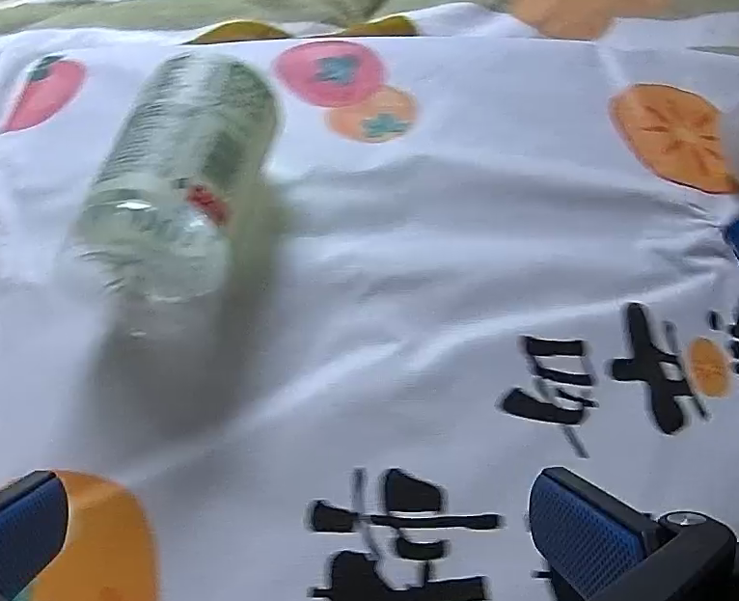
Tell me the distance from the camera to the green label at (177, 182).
About 245 mm
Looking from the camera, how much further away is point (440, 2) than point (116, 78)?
About 377 mm
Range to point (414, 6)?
About 744 mm
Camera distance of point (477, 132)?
About 352 mm
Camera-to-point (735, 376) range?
About 276 mm
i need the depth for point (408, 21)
About 702 mm
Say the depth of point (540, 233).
About 315 mm
